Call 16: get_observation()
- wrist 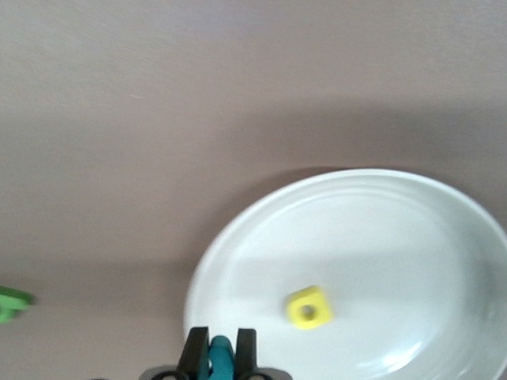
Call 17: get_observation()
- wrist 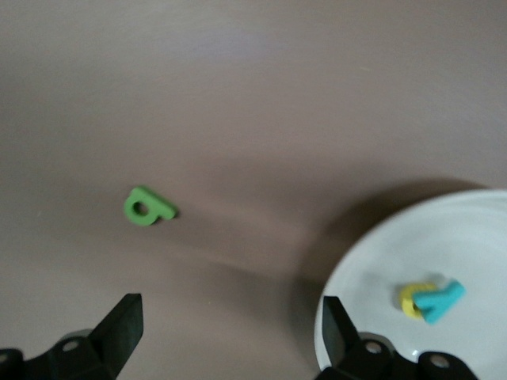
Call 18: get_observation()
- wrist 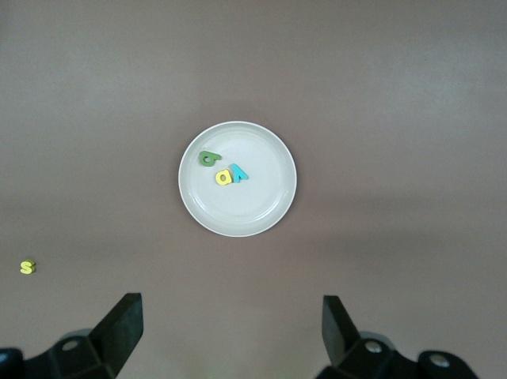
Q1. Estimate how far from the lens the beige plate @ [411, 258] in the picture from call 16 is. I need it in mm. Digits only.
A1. 241

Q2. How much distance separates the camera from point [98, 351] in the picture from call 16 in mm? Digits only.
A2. 270

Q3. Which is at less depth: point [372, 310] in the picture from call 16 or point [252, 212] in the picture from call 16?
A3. point [252, 212] in the picture from call 16

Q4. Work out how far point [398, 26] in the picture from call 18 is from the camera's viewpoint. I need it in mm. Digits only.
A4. 493

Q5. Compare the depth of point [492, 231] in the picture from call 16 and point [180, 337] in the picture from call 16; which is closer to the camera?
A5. point [492, 231] in the picture from call 16

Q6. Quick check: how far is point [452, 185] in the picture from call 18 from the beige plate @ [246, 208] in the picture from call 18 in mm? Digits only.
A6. 373

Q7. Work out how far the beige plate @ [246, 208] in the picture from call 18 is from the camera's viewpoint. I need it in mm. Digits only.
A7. 545

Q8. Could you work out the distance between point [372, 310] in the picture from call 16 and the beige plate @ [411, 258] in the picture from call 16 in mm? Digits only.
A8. 42

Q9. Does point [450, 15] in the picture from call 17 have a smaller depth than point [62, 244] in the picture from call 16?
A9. Yes.

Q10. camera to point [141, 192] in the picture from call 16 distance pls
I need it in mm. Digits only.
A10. 237

